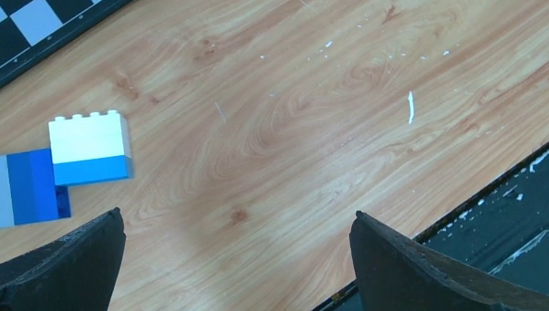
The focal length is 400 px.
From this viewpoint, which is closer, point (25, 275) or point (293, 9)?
point (25, 275)

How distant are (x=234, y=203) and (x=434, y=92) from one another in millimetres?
237

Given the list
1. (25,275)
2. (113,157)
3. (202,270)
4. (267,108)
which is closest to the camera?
(25,275)

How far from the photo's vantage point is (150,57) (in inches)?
15.28

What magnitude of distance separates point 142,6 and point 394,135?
28.7cm

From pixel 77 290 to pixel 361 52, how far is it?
0.38 m

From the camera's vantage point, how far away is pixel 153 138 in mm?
380

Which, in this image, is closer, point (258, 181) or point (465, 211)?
point (258, 181)

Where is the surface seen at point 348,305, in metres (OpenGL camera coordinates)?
(0.072, -0.149, -0.389)

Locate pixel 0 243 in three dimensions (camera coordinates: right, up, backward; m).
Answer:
(-0.260, -0.083, -0.347)

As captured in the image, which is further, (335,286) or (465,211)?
(465,211)

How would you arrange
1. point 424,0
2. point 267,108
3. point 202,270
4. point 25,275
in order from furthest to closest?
point 424,0 → point 267,108 → point 202,270 → point 25,275

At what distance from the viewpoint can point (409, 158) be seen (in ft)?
1.36

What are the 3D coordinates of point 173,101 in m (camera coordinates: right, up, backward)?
(-0.101, 0.053, -0.387)

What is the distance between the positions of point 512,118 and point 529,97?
0.03m

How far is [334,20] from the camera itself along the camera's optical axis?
420mm

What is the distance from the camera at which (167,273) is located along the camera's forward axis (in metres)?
0.37

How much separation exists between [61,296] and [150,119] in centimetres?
30.7

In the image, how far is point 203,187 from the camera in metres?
0.38

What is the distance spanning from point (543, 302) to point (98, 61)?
39.6cm

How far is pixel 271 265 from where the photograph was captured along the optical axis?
383 millimetres

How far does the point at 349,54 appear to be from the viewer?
1.372 ft

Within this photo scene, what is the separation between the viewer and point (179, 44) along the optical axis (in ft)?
1.29
